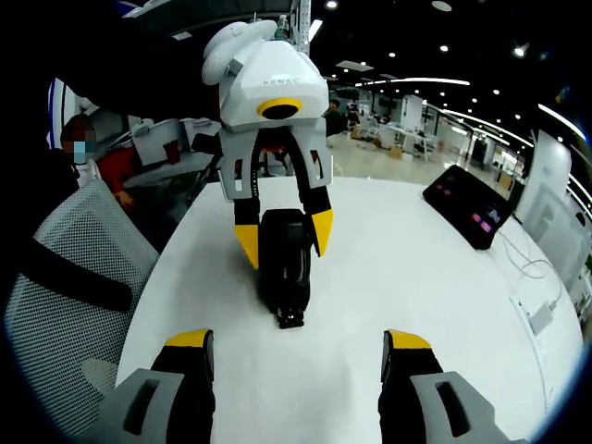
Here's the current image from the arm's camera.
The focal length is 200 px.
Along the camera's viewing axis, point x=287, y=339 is 16.6 cm out.
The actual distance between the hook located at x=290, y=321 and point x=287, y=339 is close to 1.8 cm.
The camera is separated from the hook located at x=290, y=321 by 17.4 cm.
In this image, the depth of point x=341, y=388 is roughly 12.7 cm.
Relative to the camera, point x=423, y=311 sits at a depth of 18.4 cm.
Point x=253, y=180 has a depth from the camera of 16.7 cm.
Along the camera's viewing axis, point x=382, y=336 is 16.5 cm out.
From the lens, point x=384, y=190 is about 44.4 cm away.
